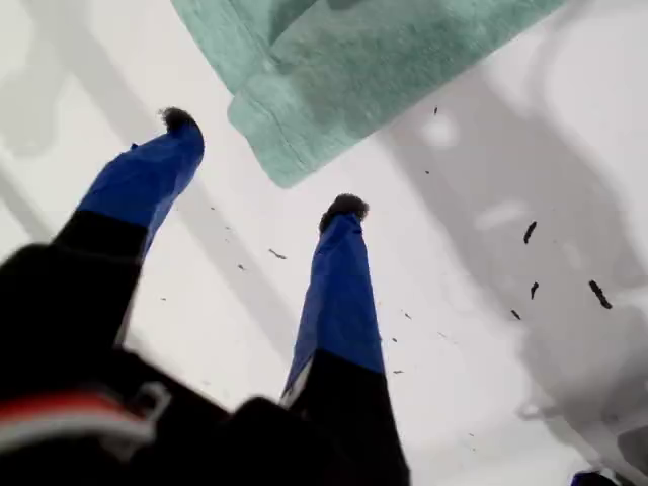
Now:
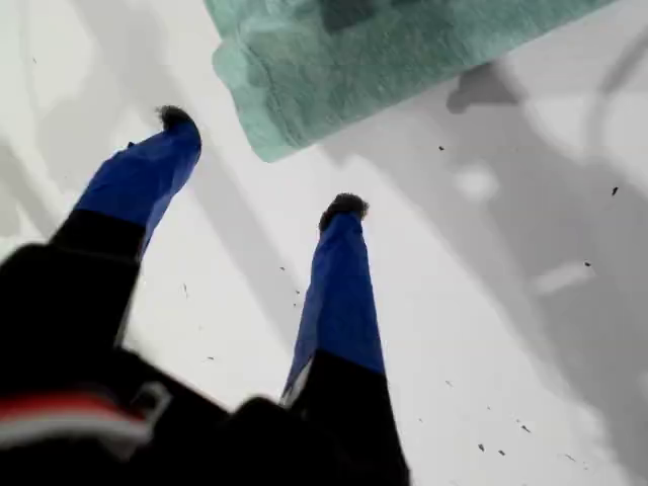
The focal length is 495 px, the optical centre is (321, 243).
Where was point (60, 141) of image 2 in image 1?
[24, 97]
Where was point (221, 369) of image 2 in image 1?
[181, 302]
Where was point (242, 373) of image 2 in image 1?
[199, 302]
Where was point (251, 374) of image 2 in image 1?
[207, 302]
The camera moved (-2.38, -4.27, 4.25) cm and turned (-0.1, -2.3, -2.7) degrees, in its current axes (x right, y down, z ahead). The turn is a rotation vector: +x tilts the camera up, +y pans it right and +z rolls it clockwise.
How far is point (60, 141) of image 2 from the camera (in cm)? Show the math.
Match in image 1: (24, 97)
Lens distortion: small
With the camera's turn undone = (24, 97) rotated by (0.1, 2.3, 2.7) degrees = (57, 86)
Disparity in y = 86 - 141 = -55 px
Pixels from centre = 86 - 243 = -157 px
Depth = (focal length * move down - pixels from centre * move ahead) / disparity = (495 * (-4.27) - (-157) * 4.25) / (-55) = (-2113.65 - (-667.25)) / (-55) = -1446.4 / (-55) = 26.3 cm
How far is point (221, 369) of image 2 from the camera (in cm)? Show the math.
Match in image 1: (181, 302)
Lens distortion: small
With the camera's turn undone = (181, 302) rotated by (0.1, 2.3, 2.7) degrees = (200, 294)
Disparity in y = 294 - 369 = -75 px
Pixels from centre = 294 - 243 = 51 px
Depth = (focal length * move down - pixels from centre * move ahead) / disparity = (495 * (-4.27) - 51 * 4.25) / (-75) = (-2113.65 - 216.75) / (-75) = -2330.4 / (-75) = 31.1 cm
